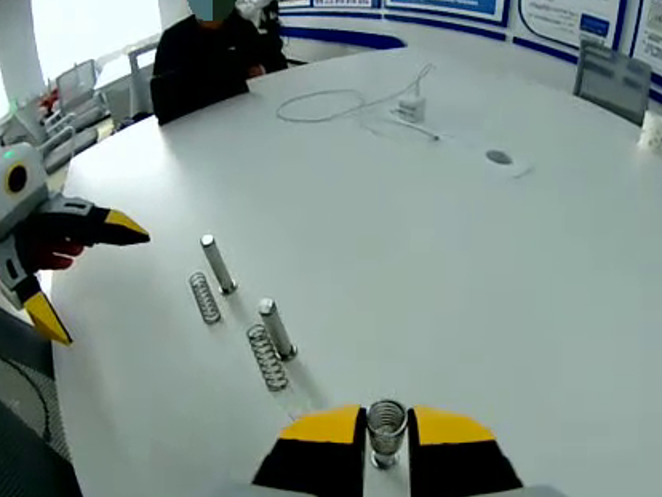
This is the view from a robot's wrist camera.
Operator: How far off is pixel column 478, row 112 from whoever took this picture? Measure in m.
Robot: about 0.554 m
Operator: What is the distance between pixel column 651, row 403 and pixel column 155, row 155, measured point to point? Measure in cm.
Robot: about 73.3 cm
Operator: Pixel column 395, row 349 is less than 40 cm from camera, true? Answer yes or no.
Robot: yes
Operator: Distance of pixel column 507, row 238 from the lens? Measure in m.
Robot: about 0.303 m
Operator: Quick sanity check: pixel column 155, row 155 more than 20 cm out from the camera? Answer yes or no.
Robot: yes
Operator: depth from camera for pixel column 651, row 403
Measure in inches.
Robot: about 6.0 in
